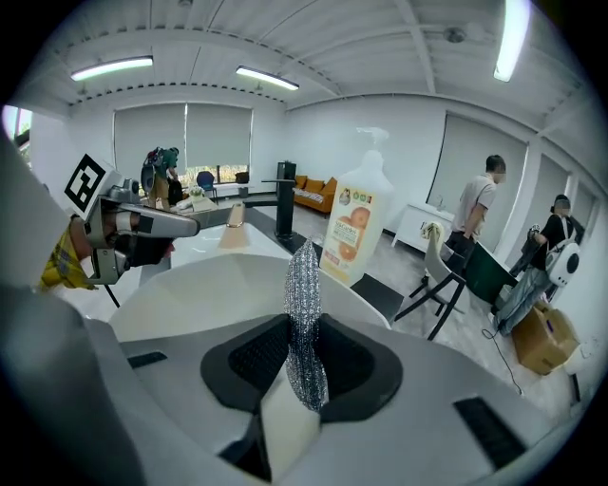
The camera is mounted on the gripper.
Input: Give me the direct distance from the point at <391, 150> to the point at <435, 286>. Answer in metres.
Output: around 2.435 m
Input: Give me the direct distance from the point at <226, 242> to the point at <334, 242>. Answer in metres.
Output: around 0.199 m
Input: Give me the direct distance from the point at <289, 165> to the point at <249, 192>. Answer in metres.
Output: around 1.326 m
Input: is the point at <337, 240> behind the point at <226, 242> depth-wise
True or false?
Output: true
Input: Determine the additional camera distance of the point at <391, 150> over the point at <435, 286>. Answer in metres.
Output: around 1.346 m
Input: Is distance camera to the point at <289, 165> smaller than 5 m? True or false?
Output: true
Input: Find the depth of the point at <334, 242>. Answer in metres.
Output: around 0.282 m
